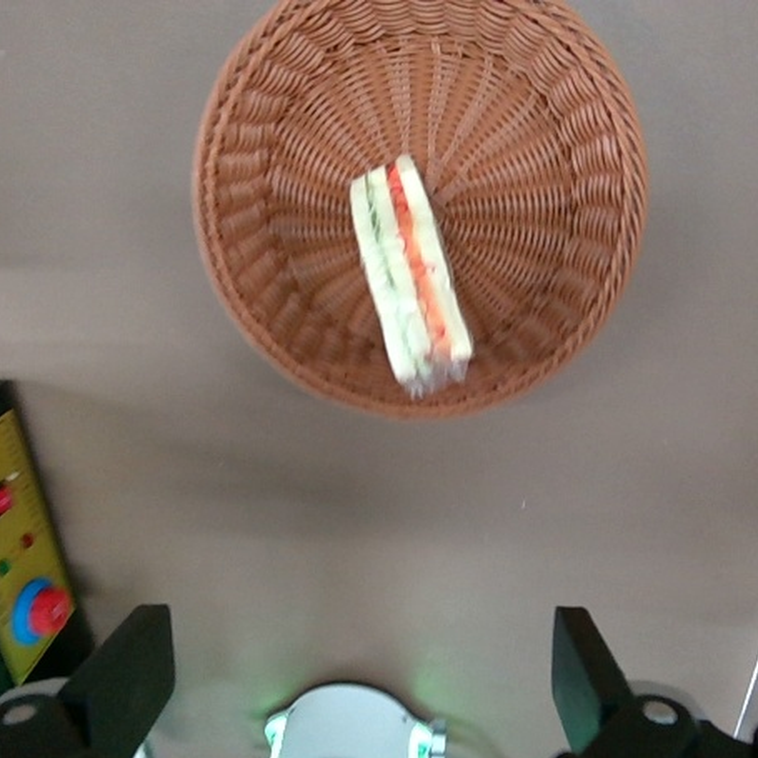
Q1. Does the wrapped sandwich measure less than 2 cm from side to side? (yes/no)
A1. no

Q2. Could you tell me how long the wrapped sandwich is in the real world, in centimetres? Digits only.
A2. 15.2

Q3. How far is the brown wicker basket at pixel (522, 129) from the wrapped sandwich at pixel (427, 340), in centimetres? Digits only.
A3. 16.9

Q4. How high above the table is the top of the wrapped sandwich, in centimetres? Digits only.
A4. 12.9

